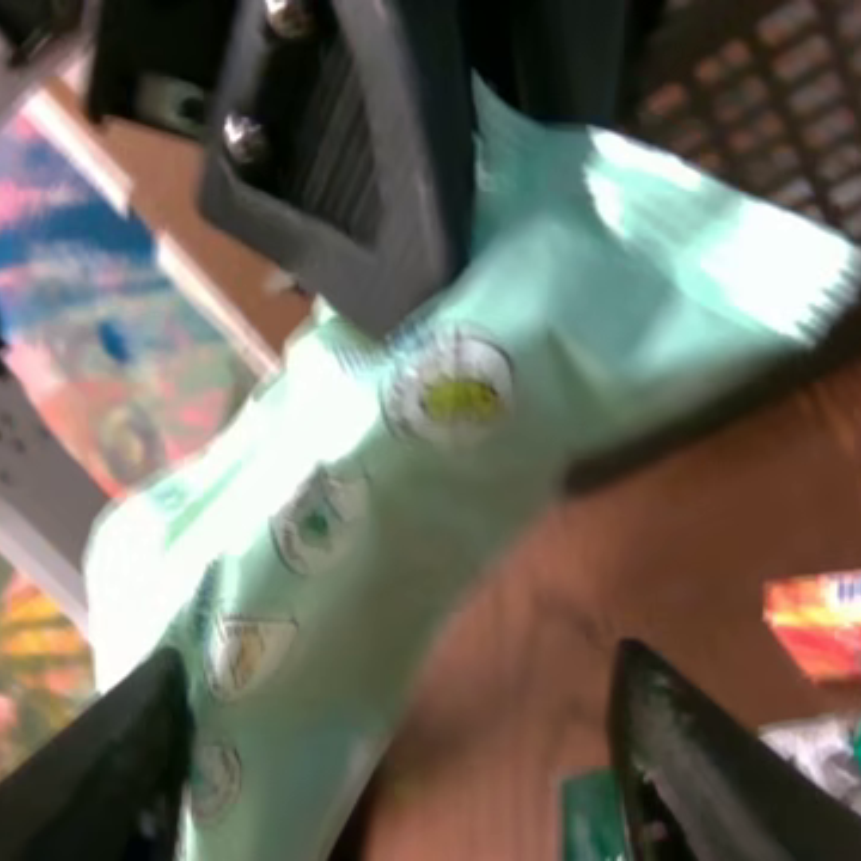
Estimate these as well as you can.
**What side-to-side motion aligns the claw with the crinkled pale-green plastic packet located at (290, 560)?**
Best guess: 1.0 cm left.

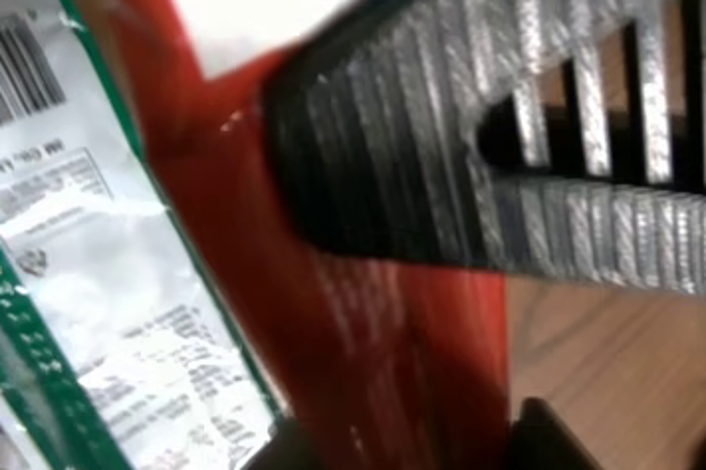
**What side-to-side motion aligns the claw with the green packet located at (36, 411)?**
Best guess: 12.7 cm left.

